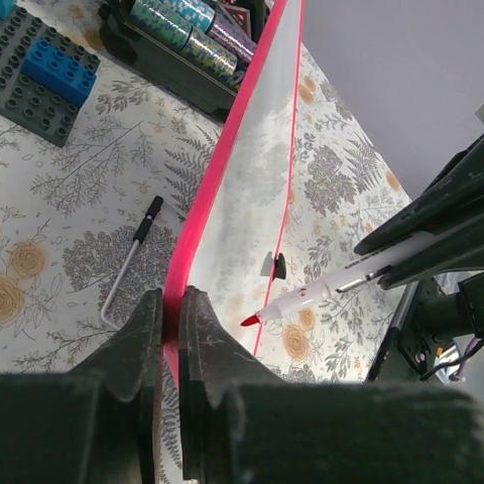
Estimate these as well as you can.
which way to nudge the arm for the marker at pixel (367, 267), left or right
right
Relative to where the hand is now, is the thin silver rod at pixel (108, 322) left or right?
left
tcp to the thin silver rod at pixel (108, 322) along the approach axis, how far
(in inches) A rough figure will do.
4
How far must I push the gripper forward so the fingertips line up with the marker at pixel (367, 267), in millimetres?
18
